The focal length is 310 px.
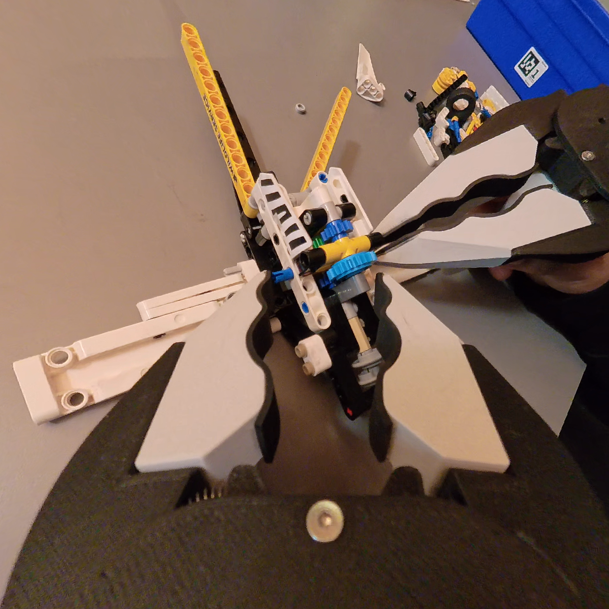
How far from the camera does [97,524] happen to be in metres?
0.06

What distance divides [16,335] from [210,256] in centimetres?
8.1

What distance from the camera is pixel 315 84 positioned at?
0.27 m

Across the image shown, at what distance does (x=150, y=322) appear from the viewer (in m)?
0.14

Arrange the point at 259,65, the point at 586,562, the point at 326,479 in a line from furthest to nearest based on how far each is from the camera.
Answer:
the point at 259,65 → the point at 326,479 → the point at 586,562

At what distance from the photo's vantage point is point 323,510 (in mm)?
52

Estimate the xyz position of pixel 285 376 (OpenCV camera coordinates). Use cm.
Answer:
(-0.8, 3.6, 15.8)

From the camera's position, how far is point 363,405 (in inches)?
5.27

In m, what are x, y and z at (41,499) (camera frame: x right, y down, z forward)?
(-0.087, 0.065, 0.112)

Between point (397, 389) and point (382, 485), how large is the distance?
0.10 metres

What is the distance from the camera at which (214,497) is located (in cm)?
6.7

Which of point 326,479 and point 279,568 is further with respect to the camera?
point 326,479

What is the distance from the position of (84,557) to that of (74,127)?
19.5 centimetres

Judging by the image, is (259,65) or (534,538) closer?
(534,538)

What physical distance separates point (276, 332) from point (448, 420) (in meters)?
0.11

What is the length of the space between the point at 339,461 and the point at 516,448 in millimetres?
104

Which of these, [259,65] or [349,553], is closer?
[349,553]

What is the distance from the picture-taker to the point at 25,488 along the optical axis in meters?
0.11

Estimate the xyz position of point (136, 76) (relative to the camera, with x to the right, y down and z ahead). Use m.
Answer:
(-0.099, -0.138, 0.200)

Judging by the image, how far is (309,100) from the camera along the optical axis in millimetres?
256

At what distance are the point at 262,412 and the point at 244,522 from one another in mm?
24

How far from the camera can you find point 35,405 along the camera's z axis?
11.9cm

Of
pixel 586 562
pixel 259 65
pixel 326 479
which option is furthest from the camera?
pixel 259 65
